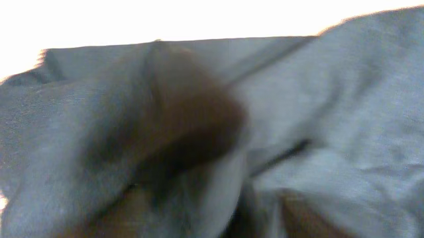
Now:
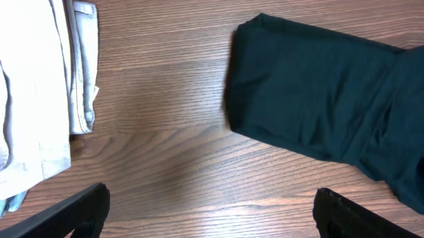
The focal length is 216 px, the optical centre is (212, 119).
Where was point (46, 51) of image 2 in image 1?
out of view
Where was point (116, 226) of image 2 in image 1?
out of view
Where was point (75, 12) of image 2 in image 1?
out of view
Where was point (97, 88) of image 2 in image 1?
out of view
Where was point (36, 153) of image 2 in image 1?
out of view
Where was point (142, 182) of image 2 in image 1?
out of view
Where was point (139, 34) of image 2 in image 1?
out of view
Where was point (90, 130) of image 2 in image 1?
out of view
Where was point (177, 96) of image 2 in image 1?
out of view
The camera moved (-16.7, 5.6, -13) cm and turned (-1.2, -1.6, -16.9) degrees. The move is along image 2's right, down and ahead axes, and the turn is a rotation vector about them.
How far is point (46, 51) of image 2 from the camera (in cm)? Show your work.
Match in image 1: out of view, so can't triangulate
Depth by eye ~ 22.2 cm
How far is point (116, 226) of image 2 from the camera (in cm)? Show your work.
Match in image 1: out of view, so can't triangulate
Depth by eye ~ 30.7 cm
